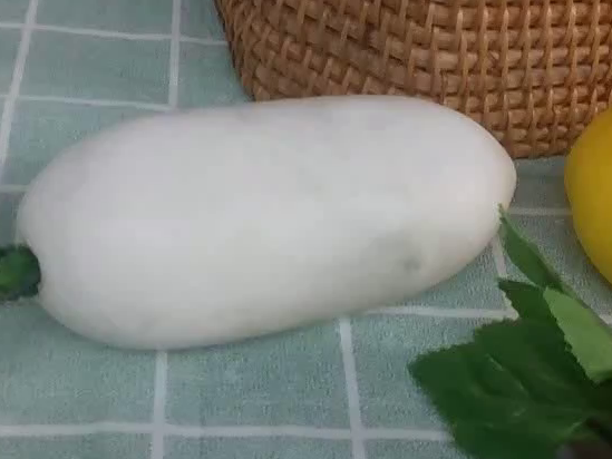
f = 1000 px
### Check whether the distance from the camera to the spot at (468, 256) is below 0.4 meters.
yep

### How far from the camera would you say the spot at (167, 265) is? (in m) Roughly is fine. Leave out the unit.
0.22

### what depth is the spot at (126, 391) at
(in m) Roughly is fine. Leave out the unit.
0.24

### Say the depth of the spot at (156, 273). (in m) Roughly is fine. Leave out the unit.
0.22

